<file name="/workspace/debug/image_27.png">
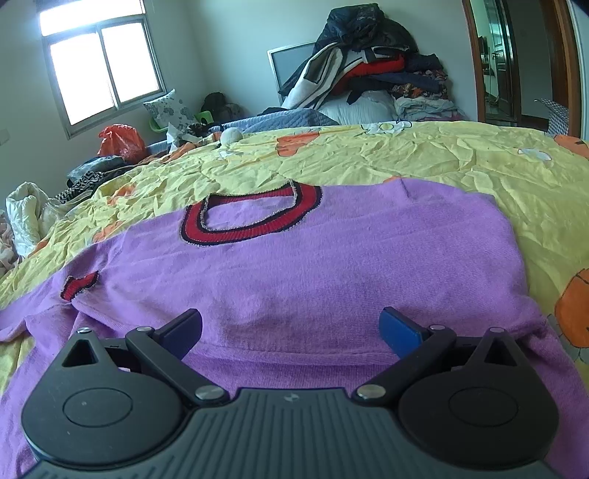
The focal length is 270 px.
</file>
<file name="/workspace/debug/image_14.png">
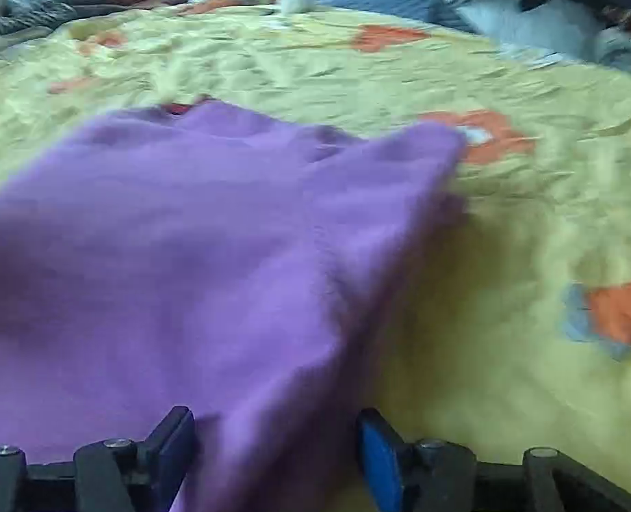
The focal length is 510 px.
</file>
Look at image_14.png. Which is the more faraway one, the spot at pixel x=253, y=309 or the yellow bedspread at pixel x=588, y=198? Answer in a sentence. Looking at the spot at pixel x=253, y=309 and the yellow bedspread at pixel x=588, y=198, the one further back is the yellow bedspread at pixel x=588, y=198.
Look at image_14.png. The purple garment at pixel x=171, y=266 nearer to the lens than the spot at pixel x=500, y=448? no
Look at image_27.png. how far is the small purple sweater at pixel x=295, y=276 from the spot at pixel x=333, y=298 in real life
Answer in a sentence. Measured in 3D, the distance from the spot at pixel x=333, y=298 to the small purple sweater at pixel x=295, y=276 is 0.037 m.
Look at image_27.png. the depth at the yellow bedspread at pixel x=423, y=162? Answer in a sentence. Along the camera's viewing axis, the yellow bedspread at pixel x=423, y=162 is 0.315 m out.
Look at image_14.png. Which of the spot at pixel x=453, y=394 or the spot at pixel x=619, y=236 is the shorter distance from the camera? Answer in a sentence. Comparing how far the spot at pixel x=453, y=394 and the spot at pixel x=619, y=236 are from the camera, the nearer is the spot at pixel x=453, y=394.
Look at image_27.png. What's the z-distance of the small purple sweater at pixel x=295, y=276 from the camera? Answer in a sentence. The small purple sweater at pixel x=295, y=276 lies at roughly 0.197 m from the camera.
